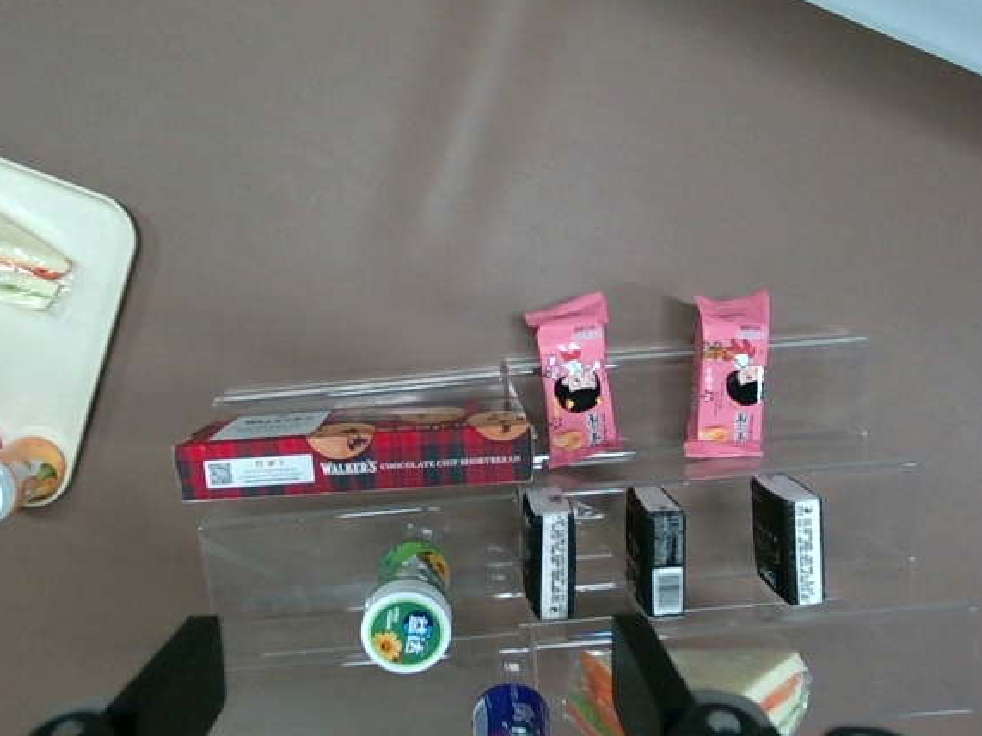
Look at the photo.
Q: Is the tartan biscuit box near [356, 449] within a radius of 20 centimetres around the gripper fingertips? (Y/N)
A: N.
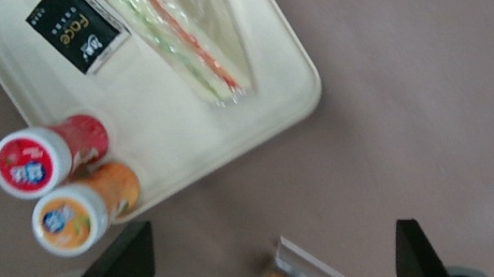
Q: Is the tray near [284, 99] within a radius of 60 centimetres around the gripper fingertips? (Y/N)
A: Y.
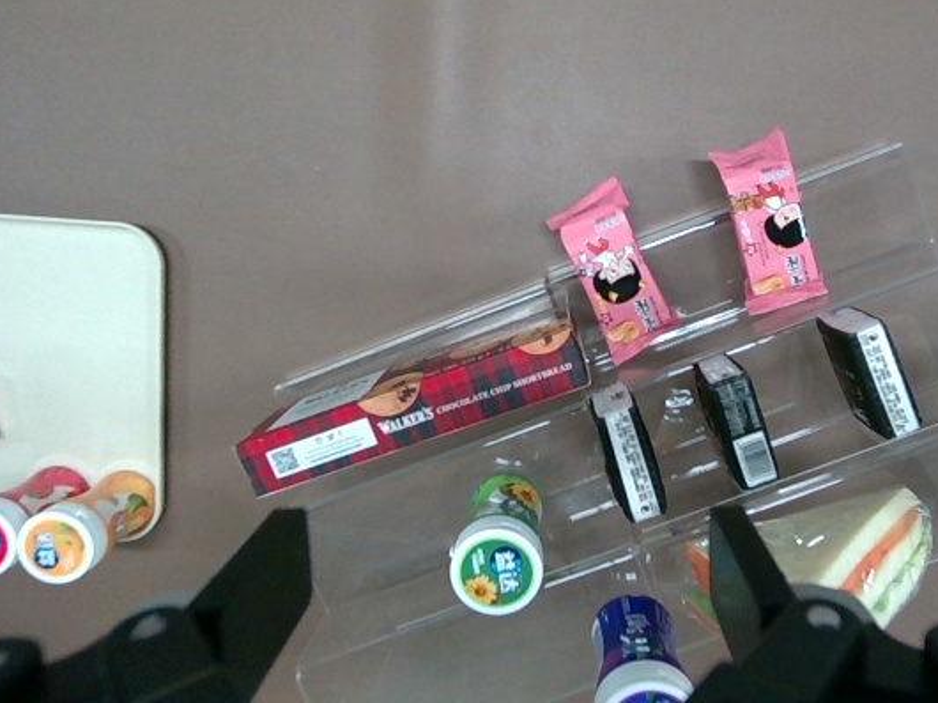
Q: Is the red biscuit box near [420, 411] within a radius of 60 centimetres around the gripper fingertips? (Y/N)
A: Y.
